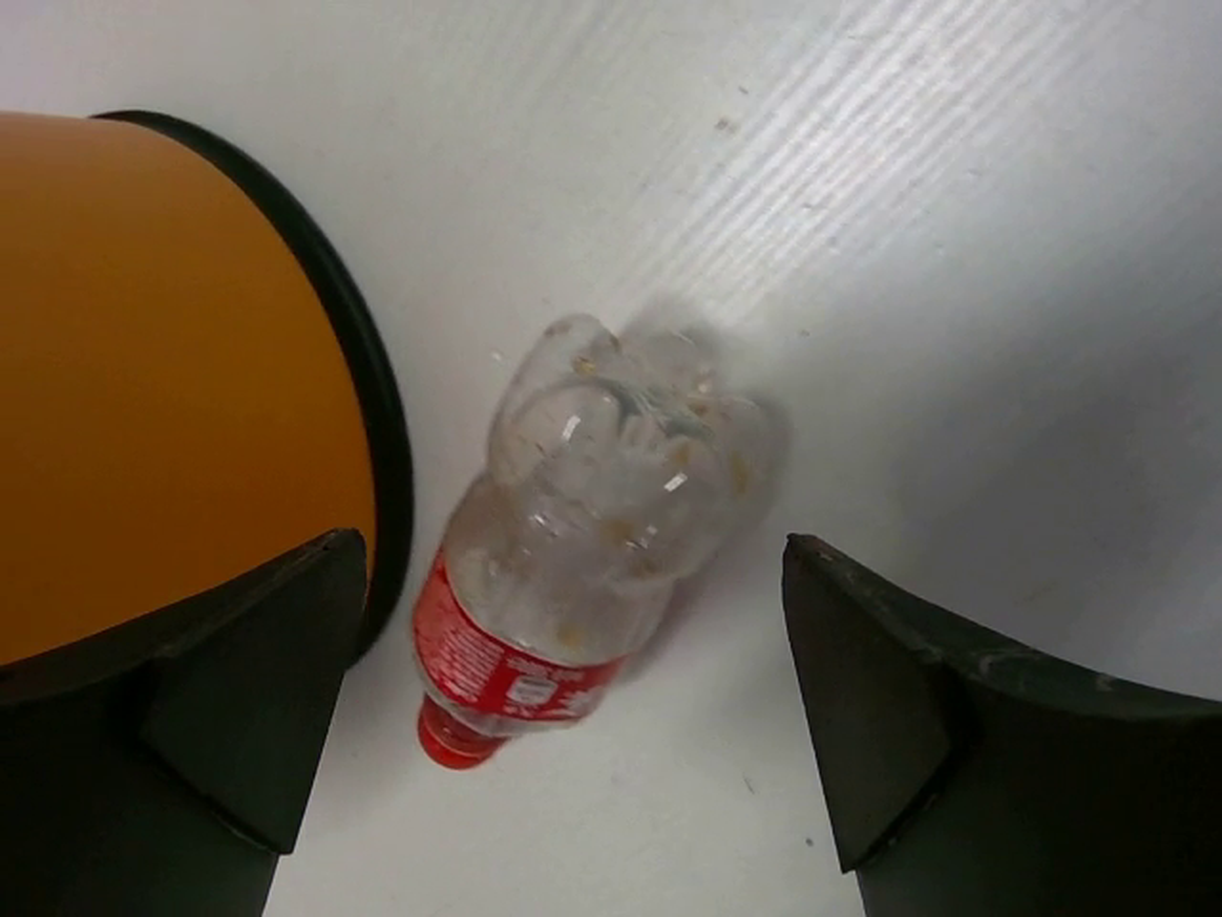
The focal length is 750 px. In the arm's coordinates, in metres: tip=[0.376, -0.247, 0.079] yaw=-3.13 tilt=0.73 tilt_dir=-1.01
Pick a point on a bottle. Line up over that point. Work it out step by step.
Bottle: at (625, 467)
Spot straight below the gripper: (602, 525)
Offset right in the image ≈ 0.005 m
Offset up in the image ≈ 0.014 m
Image right, in the arm's axes = (cos(yaw), sin(yaw)) = (cos(-3.13), sin(-3.13)) = (-1.000, -0.012)
Image up, in the arm's axes = (-sin(yaw), cos(yaw)) = (0.012, -1.000)
Move = offset right × image right + offset up × image up = 0.005 × (-1.000, -0.012) + 0.014 × (0.012, -1.000) = (-0.005, -0.014) m
Goal = tip + move = (0.376, -0.247) + (-0.005, -0.014) = (0.371, -0.261) m
Length of the move = √((-0.005)² + (-0.014)²) = 0.015 m
Lined up to begin with (within 0.02 m)? 0.015 < 0.02, so yes
